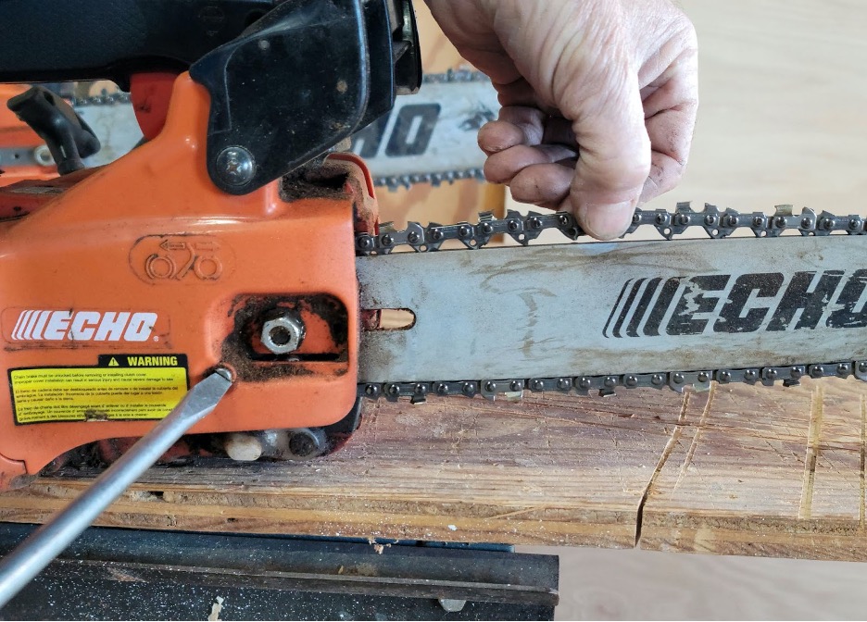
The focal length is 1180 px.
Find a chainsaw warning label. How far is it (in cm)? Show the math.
Pixel: (101, 390)
Opposite edges: (12, 399), (186, 380)
Size in the image = √((186 − 12)² + (399 − 380)²) = 175 px
Physical size ≈ 6.6 cm
Depth = focal length × physical size / size in the image = 1180 × 6.6 / 175 = 44.5 cm
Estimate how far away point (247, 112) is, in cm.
41.2
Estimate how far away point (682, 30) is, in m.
0.494
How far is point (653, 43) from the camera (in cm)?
48.8
